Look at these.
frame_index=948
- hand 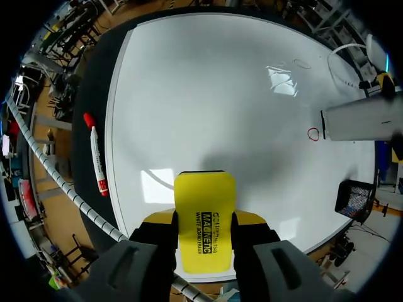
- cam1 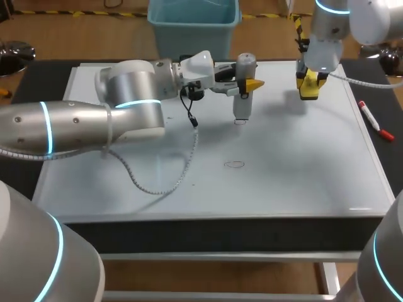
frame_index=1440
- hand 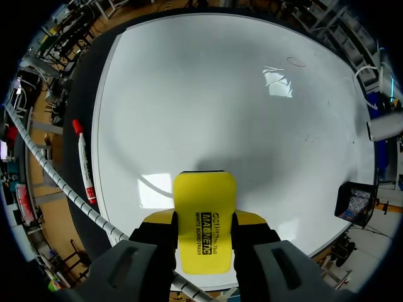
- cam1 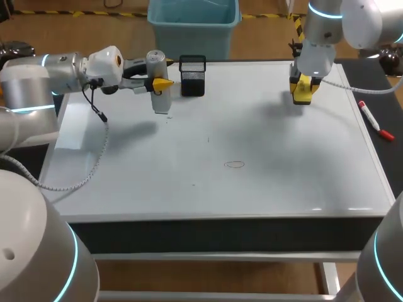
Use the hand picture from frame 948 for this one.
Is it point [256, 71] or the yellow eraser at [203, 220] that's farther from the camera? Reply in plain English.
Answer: Point [256, 71] is the farther one.
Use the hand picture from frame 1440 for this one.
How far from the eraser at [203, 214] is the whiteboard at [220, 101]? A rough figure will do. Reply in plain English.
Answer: Around 14 cm, point to point.
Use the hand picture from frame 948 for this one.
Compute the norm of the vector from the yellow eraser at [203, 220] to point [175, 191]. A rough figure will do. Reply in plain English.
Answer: Close to 3 cm.
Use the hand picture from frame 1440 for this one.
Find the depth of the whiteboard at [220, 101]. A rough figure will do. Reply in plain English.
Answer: 16 cm or so.
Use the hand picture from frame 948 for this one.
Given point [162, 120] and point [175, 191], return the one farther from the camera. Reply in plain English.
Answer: Point [162, 120] is further.
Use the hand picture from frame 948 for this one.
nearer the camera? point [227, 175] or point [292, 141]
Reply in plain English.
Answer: Point [227, 175] is closer to the camera.
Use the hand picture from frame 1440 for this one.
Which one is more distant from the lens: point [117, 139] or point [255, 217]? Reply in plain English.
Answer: Probably point [117, 139].
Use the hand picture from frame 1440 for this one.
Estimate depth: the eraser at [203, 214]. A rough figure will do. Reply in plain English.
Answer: About 9 cm.
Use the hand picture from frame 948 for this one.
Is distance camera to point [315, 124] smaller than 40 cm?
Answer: yes
